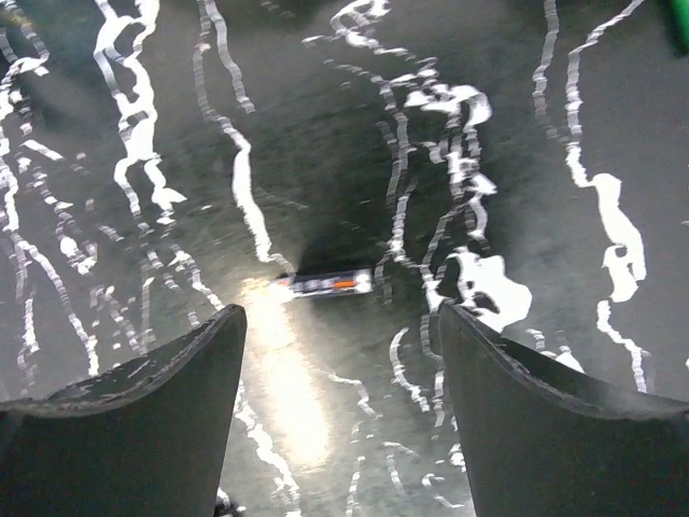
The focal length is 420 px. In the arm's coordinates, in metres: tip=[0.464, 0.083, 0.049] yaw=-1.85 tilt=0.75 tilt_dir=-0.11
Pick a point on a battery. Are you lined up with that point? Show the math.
Battery: at (346, 282)
Going straight down, the gripper lands at: (357, 296)
Error right in the image: about -0.003 m
Error up in the image: about 0.008 m
Image right, in the arm's axes = (cos(yaw), sin(yaw)) = (cos(-1.85), sin(-1.85)) = (-0.276, -0.961)
Image up, in the arm's axes = (-sin(yaw), cos(yaw)) = (0.961, -0.276)
Move = error right * image right + error up * image up = -0.003 * (-0.276, -0.961) + 0.008 * (0.961, -0.276) = (0.009, 0.001) m
Target = tip + move = (0.464, 0.083) + (0.009, 0.001) = (0.473, 0.084) m
Distance to move = sqrt(0.009^2 + 0.001^2) = 0.009 m
Lined up (within 0.02 m)? 0.009 < 0.02, so yes
